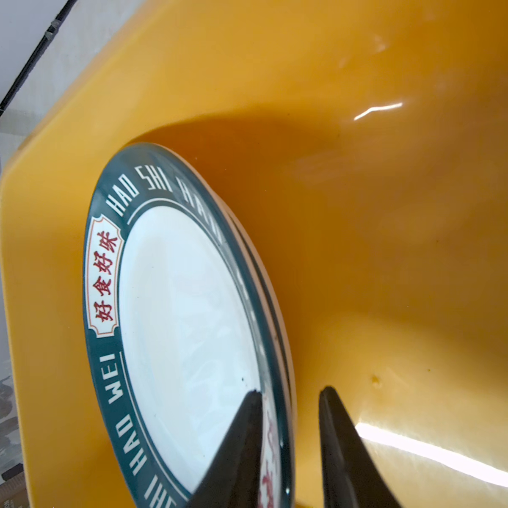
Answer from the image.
If you faced the camera, which of your ears, left or right, would be nearer to the yellow bin seen at (454,159)?

left

Suppose you trimmed away the left half of the picture. Would most of the yellow bin seen at (454,159) remain?

yes

